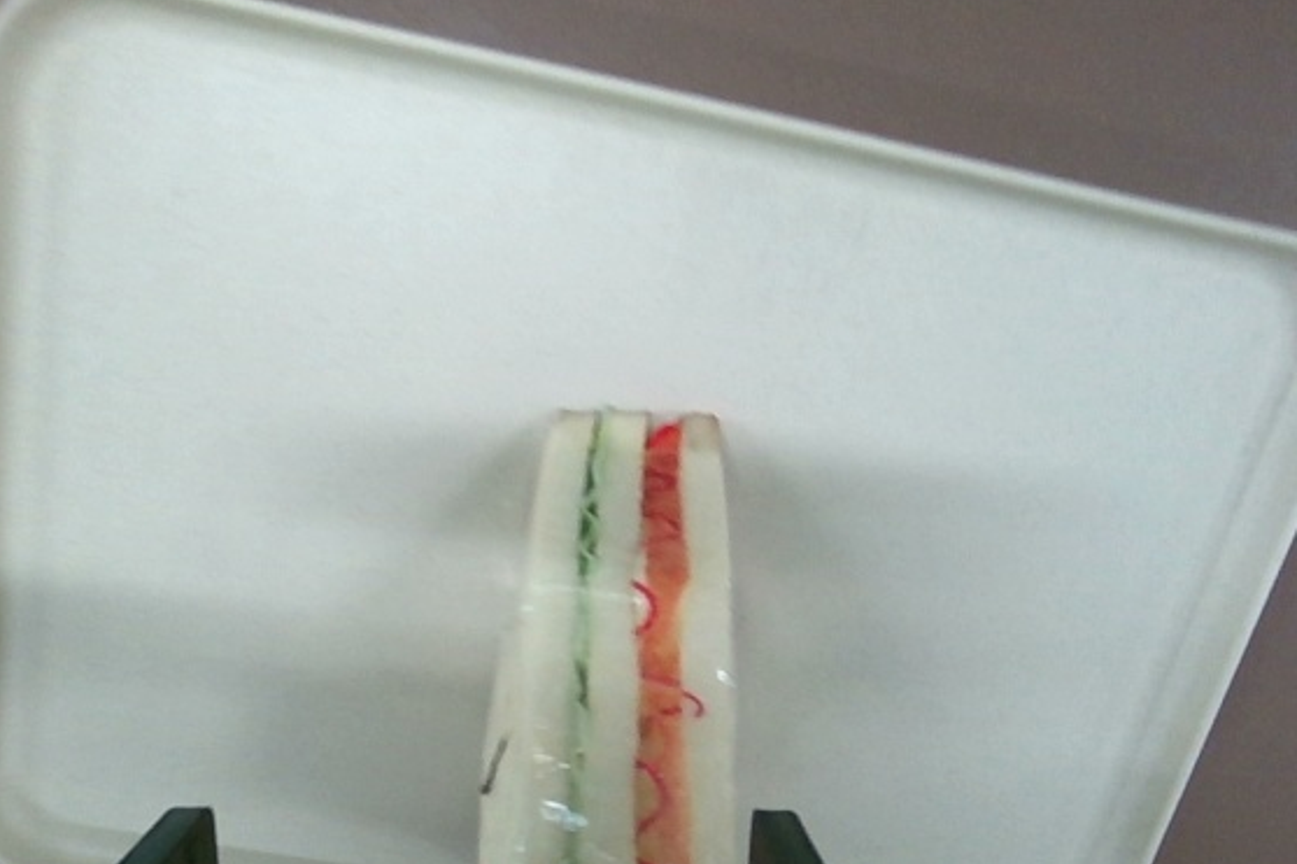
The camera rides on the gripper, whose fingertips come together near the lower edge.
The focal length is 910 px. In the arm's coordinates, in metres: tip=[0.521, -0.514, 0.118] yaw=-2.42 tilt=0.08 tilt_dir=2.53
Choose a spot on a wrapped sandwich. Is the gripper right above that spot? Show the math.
Wrapped sandwich: pixel (611, 709)
Spot straight below the gripper: (503, 669)
Error right in the picture: about 0.025 m
Error up in the picture: about 0.002 m
Picture right, in the arm's axes = (cos(yaw), sin(yaw)) = (cos(-2.42), sin(-2.42)) = (-0.751, -0.661)
Picture up, in the arm's axes = (-sin(yaw), cos(yaw)) = (0.661, -0.751)
Move = error right * picture right + error up * picture up = 0.025 * (-0.751, -0.661) + 0.002 * (0.661, -0.751) = (-0.017, -0.018) m
New position = tip + move = (0.521, -0.514) + (-0.017, -0.018) = (0.504, -0.532) m
Distance to move = sqrt((-0.017)^2 + (-0.018)^2) = 0.025 m
Lined up (within 0.02 m)? 0.025 >= 0.02, so no
